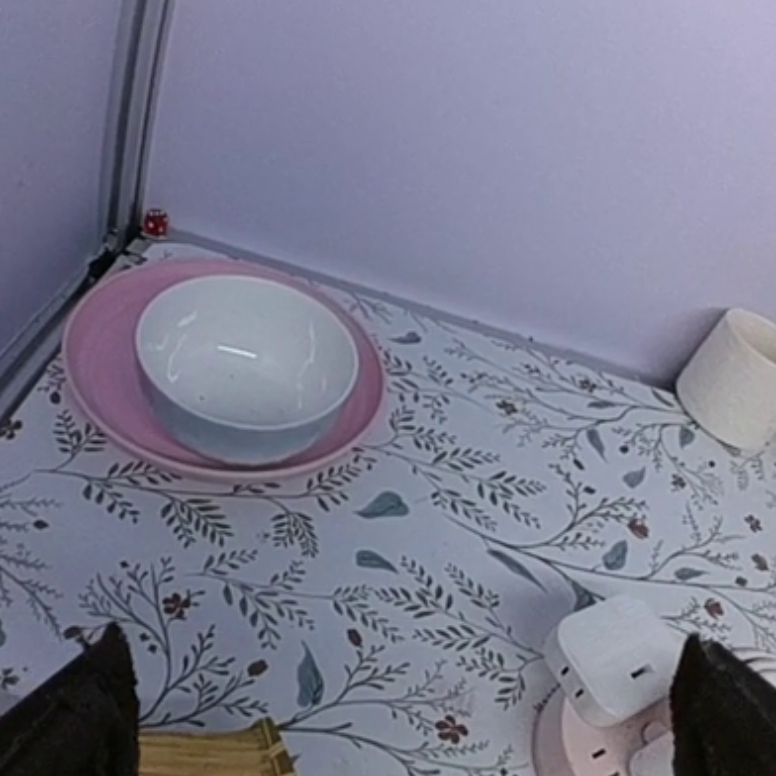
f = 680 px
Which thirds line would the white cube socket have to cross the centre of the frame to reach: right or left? left
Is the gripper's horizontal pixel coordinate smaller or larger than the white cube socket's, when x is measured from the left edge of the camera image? smaller
